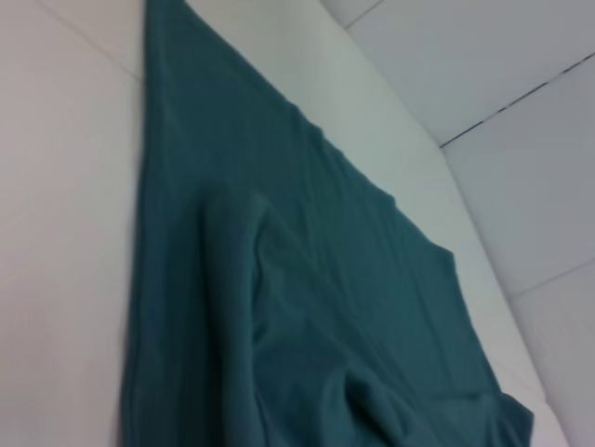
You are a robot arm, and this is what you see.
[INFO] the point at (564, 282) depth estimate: 97 centimetres
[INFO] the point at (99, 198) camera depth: 27 centimetres
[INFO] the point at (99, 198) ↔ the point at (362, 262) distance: 29 centimetres
